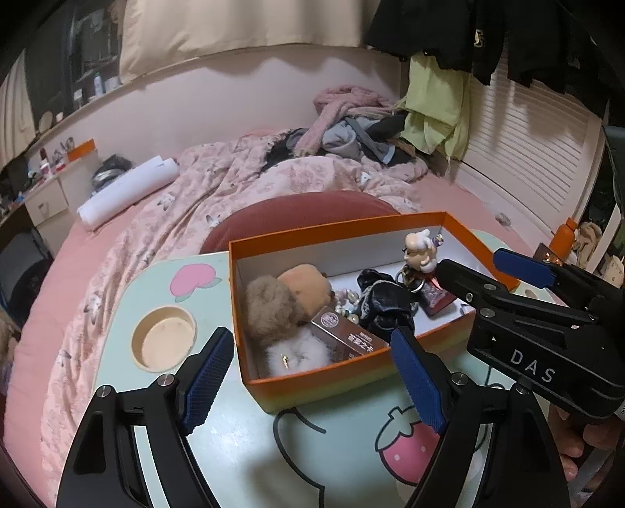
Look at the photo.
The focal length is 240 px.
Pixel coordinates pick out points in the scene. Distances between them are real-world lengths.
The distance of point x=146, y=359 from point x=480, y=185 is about one hundred ten centimetres.
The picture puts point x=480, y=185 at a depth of seventy-five centimetres.
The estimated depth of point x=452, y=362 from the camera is eighteen centimetres.
